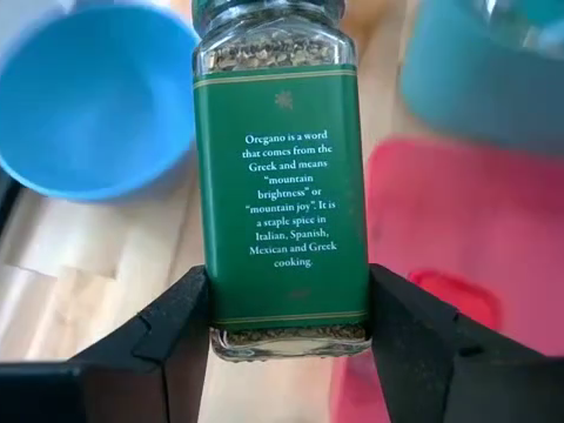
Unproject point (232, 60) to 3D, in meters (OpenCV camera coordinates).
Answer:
(-0.012, -0.037, 0.093)

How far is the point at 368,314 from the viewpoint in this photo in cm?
9.3

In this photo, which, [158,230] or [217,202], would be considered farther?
[158,230]

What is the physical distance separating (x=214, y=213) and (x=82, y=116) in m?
0.249

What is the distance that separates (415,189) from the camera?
0.978 feet

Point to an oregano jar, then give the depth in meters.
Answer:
(279,176), 0.093 meters

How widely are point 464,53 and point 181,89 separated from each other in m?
0.191

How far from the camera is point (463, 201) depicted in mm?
296

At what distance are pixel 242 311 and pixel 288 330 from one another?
0.012 metres

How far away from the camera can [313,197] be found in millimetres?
93

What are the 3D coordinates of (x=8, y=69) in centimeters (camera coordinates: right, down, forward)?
(-18.5, -9.6, 24.1)

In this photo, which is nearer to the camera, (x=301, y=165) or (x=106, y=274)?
(x=301, y=165)

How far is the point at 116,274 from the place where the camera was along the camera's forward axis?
27.0 cm

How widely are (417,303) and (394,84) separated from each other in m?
0.283

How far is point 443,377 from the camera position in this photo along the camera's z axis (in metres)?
0.065

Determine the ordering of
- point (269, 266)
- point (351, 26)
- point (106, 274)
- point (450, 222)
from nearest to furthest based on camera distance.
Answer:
point (269, 266) → point (106, 274) → point (450, 222) → point (351, 26)

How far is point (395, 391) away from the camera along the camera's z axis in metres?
0.082

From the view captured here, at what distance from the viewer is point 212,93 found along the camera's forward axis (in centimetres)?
9.3
